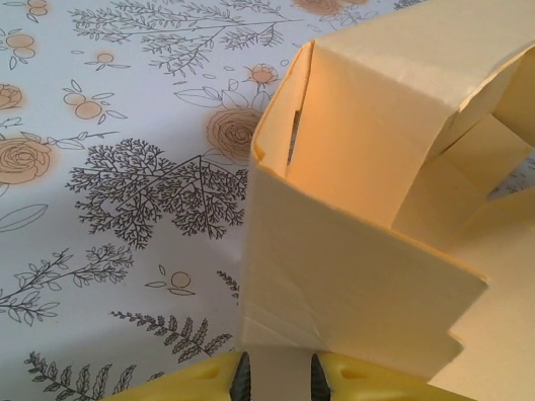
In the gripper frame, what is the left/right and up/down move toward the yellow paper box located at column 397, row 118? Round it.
0.03 metres to the right, 0.05 metres up
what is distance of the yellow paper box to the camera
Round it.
0.09 metres
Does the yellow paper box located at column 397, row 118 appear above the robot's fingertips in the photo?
yes
